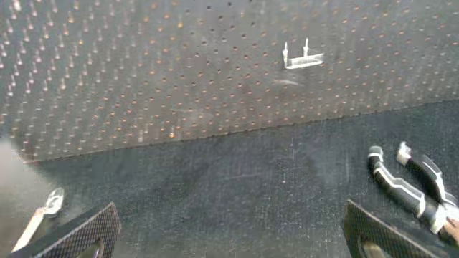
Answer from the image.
What movement along the gripper's own three axes takes its tips to the pegboard @ x=133, y=72? Reply in plain English. Measured from the fingertips in the gripper frame, the pegboard @ x=133, y=72 lies 14.3 centimetres to the left, 0.2 centimetres up and 24.2 centimetres forward.
Left or right: where is the polished chrome wrench @ x=54, y=201 relative to the jaws? Reply in plain English. The polished chrome wrench @ x=54, y=201 lies to the gripper's left.
What is the distance that the fingertips are from the pliers @ x=432, y=206? Reply in plain English. The pliers @ x=432, y=206 sits 24.3 centimetres from the gripper's fingertips.
